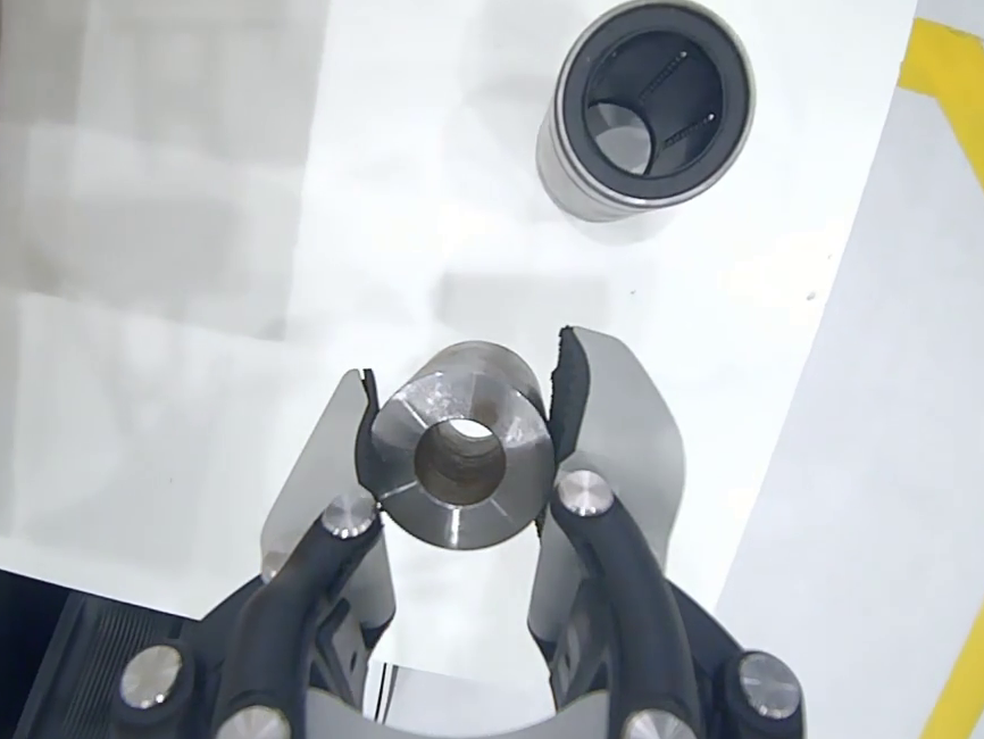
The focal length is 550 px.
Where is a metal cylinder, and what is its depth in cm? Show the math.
Pixel: (460, 441)
Opposite edges: (372, 466), (547, 429)
Span in pixels = √((547 - 372)² + (466 - 429)²) = 179 px
Actual span ≈ 3.4 cm
Depth = focal length · actual span / span in pixels = 550 · 3.4 / 179 = 10.4 cm
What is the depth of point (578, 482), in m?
0.087
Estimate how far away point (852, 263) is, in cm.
74.6
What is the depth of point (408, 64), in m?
0.200
